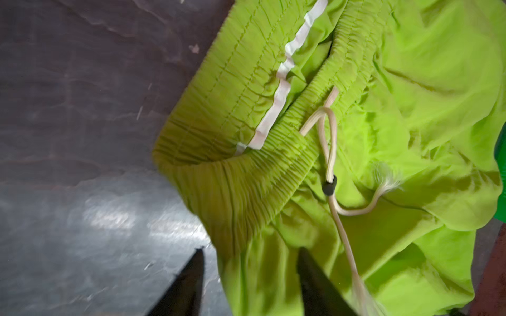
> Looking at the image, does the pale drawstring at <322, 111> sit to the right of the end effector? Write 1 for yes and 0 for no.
1
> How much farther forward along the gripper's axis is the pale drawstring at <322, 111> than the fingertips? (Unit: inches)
Close to 3.2 inches.
